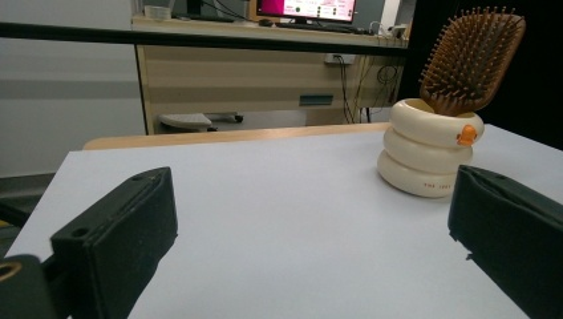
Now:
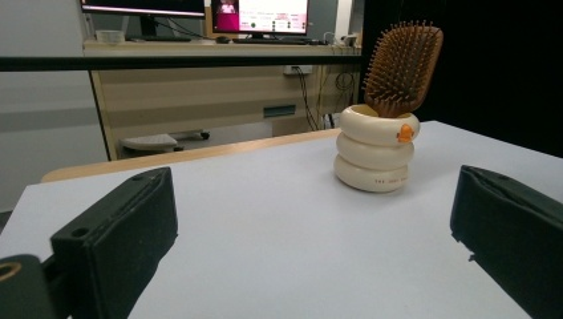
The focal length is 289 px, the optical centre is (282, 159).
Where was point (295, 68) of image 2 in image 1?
[337, 57]
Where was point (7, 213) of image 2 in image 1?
[50, 175]
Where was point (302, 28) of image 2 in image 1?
[347, 16]
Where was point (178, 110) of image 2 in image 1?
[215, 91]
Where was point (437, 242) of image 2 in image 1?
hidden
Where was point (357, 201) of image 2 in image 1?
[402, 204]
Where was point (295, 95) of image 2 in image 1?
[334, 85]
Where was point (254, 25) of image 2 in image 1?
[298, 10]
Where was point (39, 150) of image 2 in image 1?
[84, 119]
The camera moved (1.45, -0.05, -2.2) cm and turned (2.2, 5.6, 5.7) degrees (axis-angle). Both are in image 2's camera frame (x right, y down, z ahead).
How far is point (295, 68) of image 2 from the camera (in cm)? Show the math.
Match in image 1: (337, 57)
Lens distortion: small
Corrected for the turn = (337, 57) rotated by (-2.2, -5.6, -5.7) degrees = (298, 67)
Shift in x = 298 - 295 = 3 px, too small to triangulate
Estimated depth ≈ 160.7 cm
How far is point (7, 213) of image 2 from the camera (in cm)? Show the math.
Match in image 1: (50, 175)
Lens distortion: small
Corrected for the turn = (50, 175) rotated by (-2.2, -5.6, -5.7) degrees = (2, 215)
Shift in x = 2 - 7 = -5 px, too small to triangulate
Estimated depth ≈ 117.9 cm
